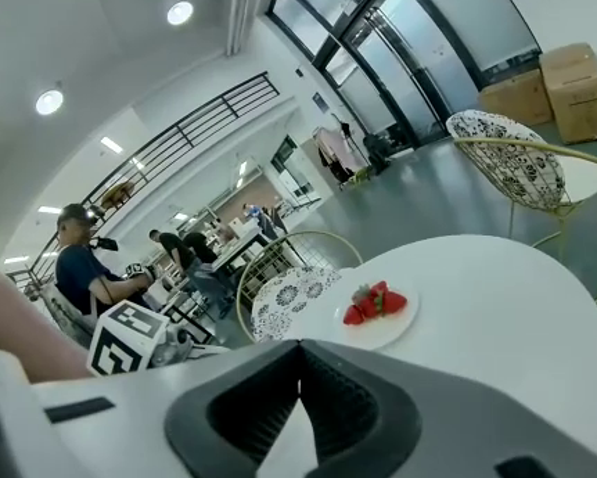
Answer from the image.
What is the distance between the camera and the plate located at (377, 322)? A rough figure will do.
29 centimetres

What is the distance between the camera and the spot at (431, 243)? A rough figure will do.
36 centimetres

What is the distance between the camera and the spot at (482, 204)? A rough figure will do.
142 centimetres

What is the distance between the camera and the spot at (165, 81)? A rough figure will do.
383 centimetres

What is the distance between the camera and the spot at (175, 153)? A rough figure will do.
411 centimetres

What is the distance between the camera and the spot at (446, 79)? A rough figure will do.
225 centimetres

